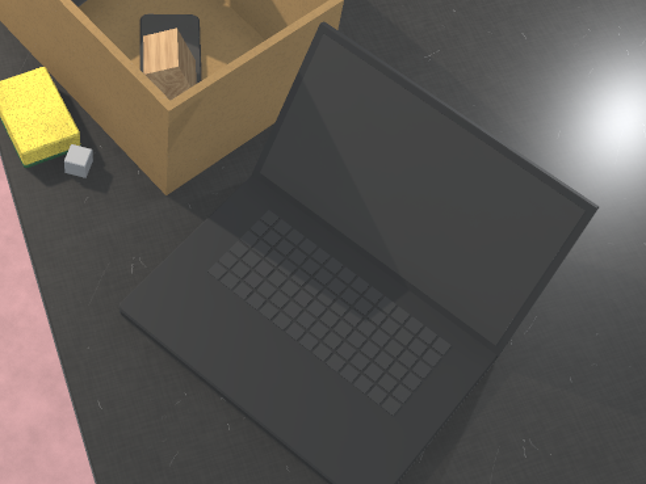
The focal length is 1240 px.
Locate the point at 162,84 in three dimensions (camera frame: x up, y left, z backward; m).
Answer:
(0.189, 0.193, -1.478)

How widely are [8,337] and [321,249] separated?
2.695 feet

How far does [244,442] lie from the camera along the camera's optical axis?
132.2 centimetres

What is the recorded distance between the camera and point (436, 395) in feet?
4.476

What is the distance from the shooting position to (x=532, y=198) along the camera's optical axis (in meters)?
1.305

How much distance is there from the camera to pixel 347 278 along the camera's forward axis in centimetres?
142.2

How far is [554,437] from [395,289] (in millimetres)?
236

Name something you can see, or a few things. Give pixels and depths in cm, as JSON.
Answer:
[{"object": "cube", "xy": [78, 160], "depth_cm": 144.2}, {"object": "block", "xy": [168, 62], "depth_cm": 145.6}, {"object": "sponge", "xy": [34, 117], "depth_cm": 145.7}]

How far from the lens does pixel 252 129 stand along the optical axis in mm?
1503

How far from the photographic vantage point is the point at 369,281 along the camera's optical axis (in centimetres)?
142.6

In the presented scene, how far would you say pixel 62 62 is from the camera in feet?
4.851

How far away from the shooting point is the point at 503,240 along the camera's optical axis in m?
1.340

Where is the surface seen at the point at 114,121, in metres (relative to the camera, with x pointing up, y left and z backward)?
(0.143, 0.246, -1.455)
